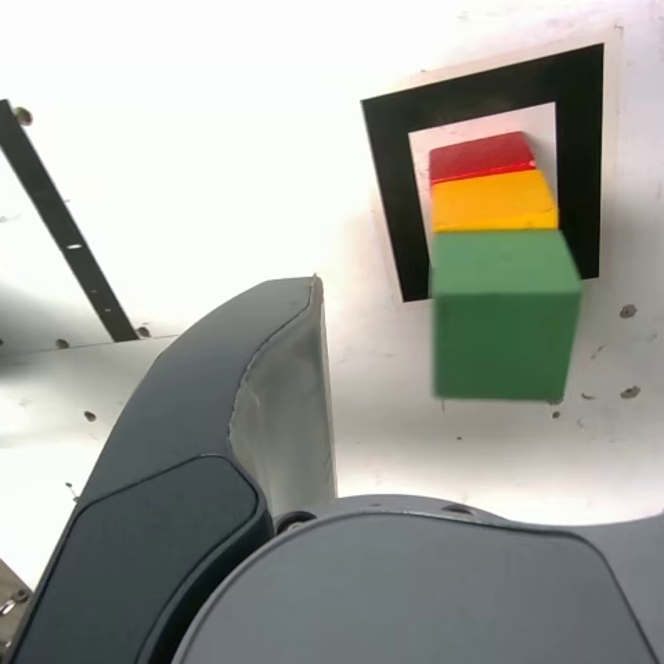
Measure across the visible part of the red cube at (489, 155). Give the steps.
Real span ≈ 4.1 cm
Edge pixels: (429, 165), (532, 149)
Span in the image = √((532 - 429)² + (165 - 149)²) = 104 px
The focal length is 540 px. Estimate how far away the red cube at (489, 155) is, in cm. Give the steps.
Distance = focal length × real span / span in the image = 540 × 4.1 / 104 = 21.3 cm
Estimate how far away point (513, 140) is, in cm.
22.6
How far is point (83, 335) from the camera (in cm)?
35.1
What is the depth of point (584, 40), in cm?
20.9
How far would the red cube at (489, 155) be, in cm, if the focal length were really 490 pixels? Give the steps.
Distance = focal length × real span / span in the image = 490 × 4.1 / 104 = 19.3 cm
